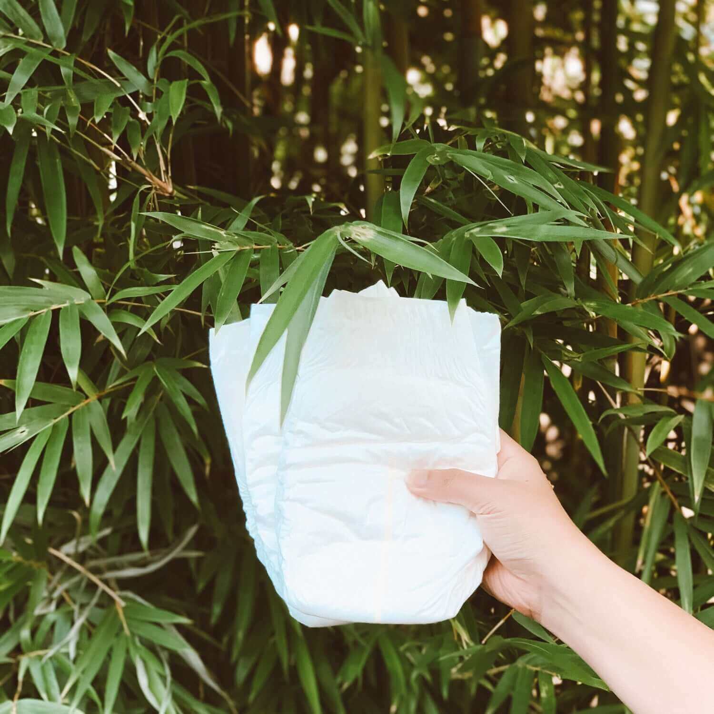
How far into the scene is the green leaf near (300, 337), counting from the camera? Estimated at 54.6 centimetres.
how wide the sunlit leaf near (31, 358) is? Around 1.4 centimetres, I'd say.
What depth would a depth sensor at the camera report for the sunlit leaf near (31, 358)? The sunlit leaf near (31, 358) sits about 64.4 centimetres away.
